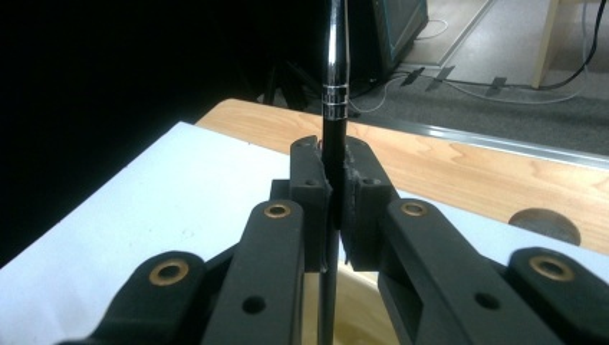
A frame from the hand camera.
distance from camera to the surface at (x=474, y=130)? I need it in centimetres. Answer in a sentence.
The surface at (x=474, y=130) lies at roughly 120.6 centimetres from the camera.

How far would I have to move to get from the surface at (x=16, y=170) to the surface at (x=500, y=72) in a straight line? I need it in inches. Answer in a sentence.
The surface at (x=500, y=72) lies at a distance from the surface at (x=16, y=170) of about 68.1 inches.

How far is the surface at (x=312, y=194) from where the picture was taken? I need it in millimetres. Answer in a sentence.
Along the camera's viewing axis, the surface at (x=312, y=194) is 83 millimetres out.

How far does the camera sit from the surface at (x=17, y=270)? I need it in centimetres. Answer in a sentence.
The range from the camera to the surface at (x=17, y=270) is 42.3 centimetres.

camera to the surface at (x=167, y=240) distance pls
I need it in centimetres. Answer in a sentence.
The surface at (x=167, y=240) has a depth from the camera of 37.4 centimetres.

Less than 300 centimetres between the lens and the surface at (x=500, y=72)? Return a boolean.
True

